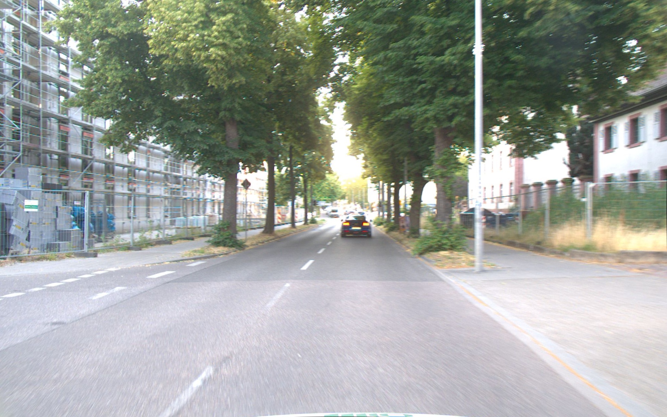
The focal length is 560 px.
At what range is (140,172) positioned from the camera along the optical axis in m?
46.1

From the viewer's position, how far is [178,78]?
69.4 feet

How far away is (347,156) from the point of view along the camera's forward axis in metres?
67.5

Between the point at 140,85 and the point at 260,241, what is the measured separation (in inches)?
379

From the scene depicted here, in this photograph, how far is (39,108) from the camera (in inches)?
1207

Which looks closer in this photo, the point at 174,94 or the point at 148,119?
the point at 174,94

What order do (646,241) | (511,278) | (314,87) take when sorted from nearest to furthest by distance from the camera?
1. (511,278)
2. (646,241)
3. (314,87)

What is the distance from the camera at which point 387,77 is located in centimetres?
1811

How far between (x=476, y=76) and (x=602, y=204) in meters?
7.59

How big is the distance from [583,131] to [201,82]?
26883 mm

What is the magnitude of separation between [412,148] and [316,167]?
106 feet

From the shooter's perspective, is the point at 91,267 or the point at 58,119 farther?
the point at 58,119

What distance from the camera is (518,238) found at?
903 inches

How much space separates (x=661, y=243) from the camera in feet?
47.2

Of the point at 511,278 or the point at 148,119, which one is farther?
the point at 148,119

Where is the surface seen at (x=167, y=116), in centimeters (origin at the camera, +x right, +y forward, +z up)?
(-696, 2277, 342)

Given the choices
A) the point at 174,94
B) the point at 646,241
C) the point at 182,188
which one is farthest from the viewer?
the point at 182,188

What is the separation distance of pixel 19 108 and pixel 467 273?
26502 millimetres

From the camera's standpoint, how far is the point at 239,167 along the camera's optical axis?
23.4m

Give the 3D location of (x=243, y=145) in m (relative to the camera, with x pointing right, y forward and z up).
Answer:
(-4.27, 24.96, 2.54)

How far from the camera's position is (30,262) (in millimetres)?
15902

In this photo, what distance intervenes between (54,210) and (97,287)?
1326 cm

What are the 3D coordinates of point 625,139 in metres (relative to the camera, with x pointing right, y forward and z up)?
(16.29, 31.94, 3.59)
